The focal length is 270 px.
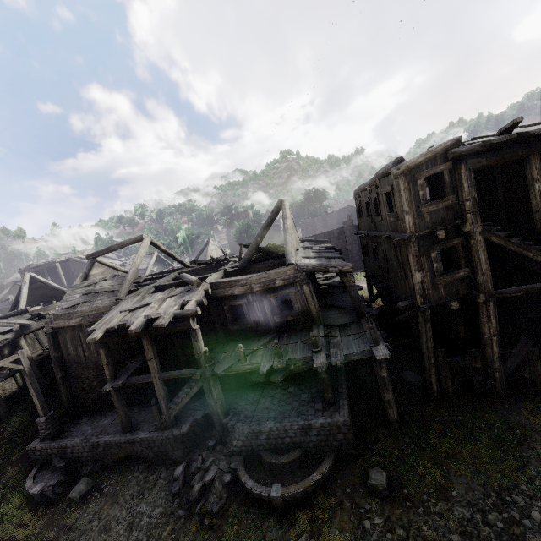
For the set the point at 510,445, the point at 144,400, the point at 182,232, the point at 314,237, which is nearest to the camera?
the point at 510,445

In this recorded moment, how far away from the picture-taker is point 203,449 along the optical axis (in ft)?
39.0

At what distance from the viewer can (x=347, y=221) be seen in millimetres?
32000

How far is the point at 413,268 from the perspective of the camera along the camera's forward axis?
1066cm

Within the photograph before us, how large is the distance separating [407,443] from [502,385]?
14.5 ft

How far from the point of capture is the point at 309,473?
9.66 metres

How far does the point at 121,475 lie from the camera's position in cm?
1203

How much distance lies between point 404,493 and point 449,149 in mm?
11866

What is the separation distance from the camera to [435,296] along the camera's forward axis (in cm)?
1069

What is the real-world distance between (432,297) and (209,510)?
451 inches

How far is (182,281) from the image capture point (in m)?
15.9

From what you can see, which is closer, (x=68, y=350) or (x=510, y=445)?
(x=510, y=445)

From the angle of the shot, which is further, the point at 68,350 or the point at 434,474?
the point at 68,350

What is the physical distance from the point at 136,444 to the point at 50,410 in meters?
10.1

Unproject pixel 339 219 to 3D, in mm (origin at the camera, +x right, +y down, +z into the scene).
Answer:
(13077, -9707, 51344)

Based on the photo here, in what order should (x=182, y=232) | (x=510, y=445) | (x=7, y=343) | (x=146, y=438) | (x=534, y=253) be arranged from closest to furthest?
1. (x=510, y=445)
2. (x=534, y=253)
3. (x=146, y=438)
4. (x=7, y=343)
5. (x=182, y=232)

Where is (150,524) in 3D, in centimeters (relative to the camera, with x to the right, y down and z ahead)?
(-436, 926, 986)

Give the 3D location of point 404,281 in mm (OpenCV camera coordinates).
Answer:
(5994, 511, 12102)

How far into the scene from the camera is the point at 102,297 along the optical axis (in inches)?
590

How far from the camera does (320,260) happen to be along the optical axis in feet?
44.6

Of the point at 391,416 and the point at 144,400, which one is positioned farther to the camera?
the point at 144,400

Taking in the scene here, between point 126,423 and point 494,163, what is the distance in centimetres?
1862

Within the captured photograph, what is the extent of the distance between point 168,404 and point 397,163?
1395 cm
